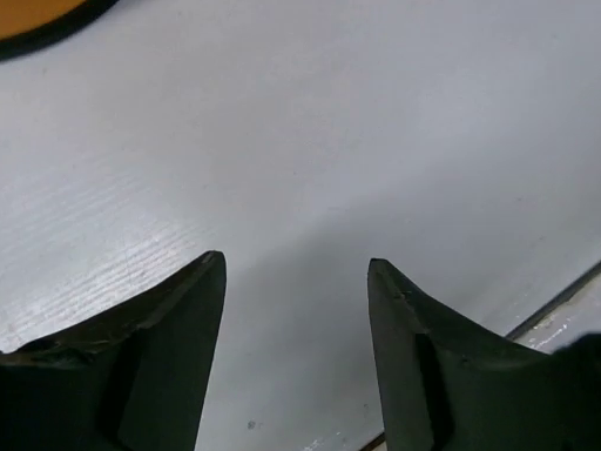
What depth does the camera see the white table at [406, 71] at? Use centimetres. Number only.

27.5

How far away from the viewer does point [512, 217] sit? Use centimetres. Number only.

27.6

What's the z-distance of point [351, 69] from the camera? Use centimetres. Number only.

26.9

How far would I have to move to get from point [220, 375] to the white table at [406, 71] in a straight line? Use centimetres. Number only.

20.3

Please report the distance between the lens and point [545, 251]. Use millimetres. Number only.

277

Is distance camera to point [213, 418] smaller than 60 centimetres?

yes

